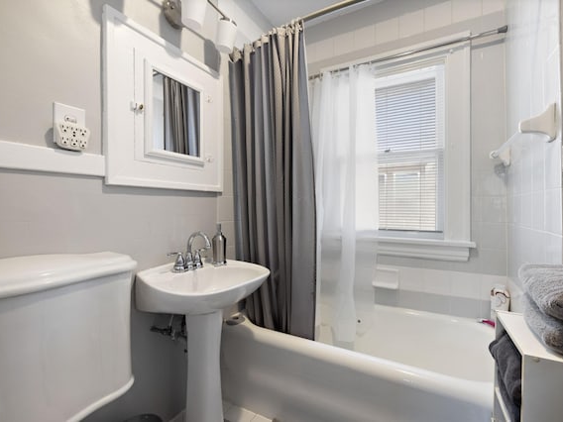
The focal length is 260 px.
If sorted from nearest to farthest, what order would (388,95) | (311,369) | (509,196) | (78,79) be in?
(78,79), (311,369), (509,196), (388,95)

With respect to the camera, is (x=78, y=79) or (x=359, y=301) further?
(x=359, y=301)

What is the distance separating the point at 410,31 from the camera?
1628 mm

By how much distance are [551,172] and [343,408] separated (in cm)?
115

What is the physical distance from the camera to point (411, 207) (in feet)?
5.63

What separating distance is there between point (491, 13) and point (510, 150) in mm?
806

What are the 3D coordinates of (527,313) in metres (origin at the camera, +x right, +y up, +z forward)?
(0.56, -0.23, 0.56)

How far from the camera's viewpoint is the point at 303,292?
1289 millimetres

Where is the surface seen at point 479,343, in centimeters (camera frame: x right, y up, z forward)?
(106, -71, 134)

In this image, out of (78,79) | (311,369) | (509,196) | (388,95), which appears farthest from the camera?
(388,95)

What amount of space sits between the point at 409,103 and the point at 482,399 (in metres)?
1.64

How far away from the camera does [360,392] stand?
101 centimetres

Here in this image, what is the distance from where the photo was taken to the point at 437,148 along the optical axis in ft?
5.33

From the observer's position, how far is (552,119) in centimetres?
79

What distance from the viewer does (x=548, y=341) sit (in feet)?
1.51

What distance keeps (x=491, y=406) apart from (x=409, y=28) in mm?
1984

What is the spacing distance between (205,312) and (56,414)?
431mm

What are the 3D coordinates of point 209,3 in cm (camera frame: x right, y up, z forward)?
(-37, 109, 137)

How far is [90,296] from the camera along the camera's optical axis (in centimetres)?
78

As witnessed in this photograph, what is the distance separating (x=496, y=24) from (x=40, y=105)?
217 cm

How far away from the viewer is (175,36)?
128 cm

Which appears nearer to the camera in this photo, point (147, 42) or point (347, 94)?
point (147, 42)

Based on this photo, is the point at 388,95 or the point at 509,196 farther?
the point at 388,95
